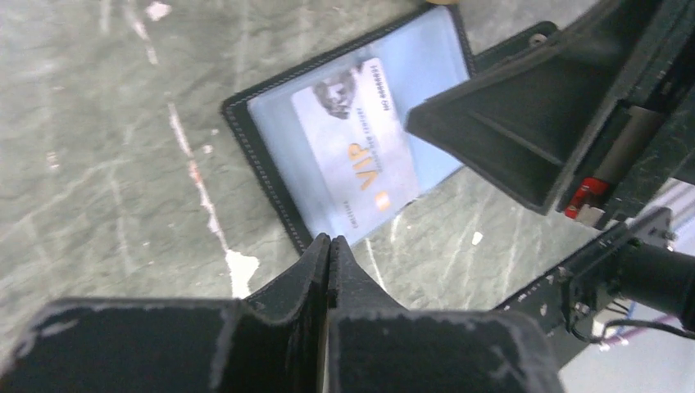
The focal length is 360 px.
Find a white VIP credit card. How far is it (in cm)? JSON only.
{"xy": [343, 106], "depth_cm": 18.4}
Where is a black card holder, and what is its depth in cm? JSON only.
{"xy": [235, 106], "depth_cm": 16.1}
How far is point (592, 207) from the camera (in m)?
0.130
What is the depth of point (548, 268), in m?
0.330
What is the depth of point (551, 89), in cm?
13.0
